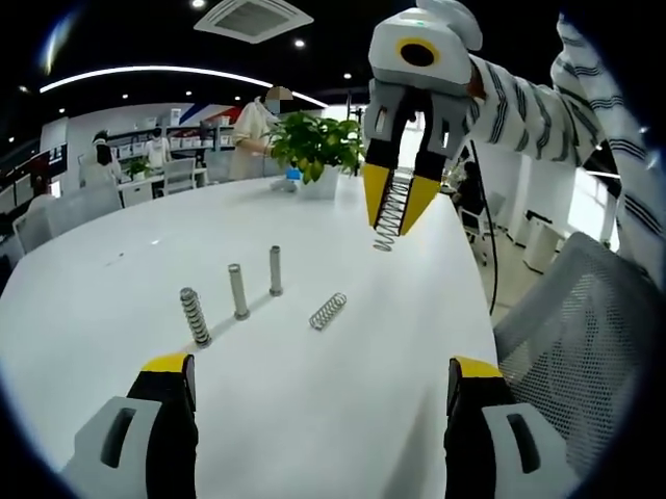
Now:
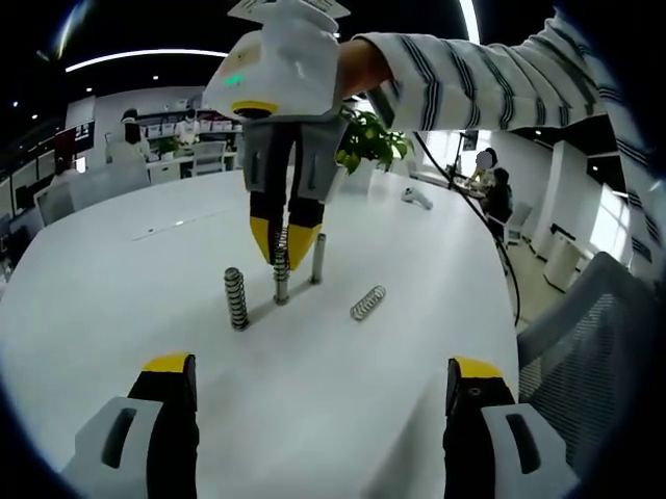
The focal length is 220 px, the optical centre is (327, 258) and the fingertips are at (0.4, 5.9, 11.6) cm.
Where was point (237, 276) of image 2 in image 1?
[192, 295]
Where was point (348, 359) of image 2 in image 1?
[308, 367]
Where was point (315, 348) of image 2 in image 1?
[275, 359]
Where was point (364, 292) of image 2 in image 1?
[324, 301]
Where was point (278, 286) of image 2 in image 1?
[237, 301]
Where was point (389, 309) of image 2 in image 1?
[351, 315]
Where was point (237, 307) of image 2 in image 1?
[197, 324]
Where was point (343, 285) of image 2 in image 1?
[304, 295]
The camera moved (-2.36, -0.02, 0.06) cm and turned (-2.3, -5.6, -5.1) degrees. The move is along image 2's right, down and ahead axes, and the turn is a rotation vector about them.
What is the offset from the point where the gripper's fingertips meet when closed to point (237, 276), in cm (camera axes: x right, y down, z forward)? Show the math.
Same point in image 1: (192, 295)
Lens distortion: too large to triangulate
Depth by eye ≈ 15.5 cm
Right of the camera ≈ -6.7 cm
Down from the camera ≈ 1.3 cm
From the fingertips = (right, down, depth) - fingertips = (-6.7, 1.3, 15.5) - (0.4, 5.9, 11.6) = (-7.1, -4.6, 3.9) cm
Between the fingers? no
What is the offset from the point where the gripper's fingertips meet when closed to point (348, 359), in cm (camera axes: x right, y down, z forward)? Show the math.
Same point in image 1: (308, 367)
Lens distortion: too large to triangulate
Depth by eye ≈ 16.7 cm
Right of the camera ≈ 1.7 cm
Down from the camera ≈ 8.3 cm
From the fingertips = (right, down, depth) - fingertips = (1.7, 8.3, 16.7) - (0.4, 5.9, 11.6) = (1.3, 2.4, 5.1) cm
Between the fingers? no
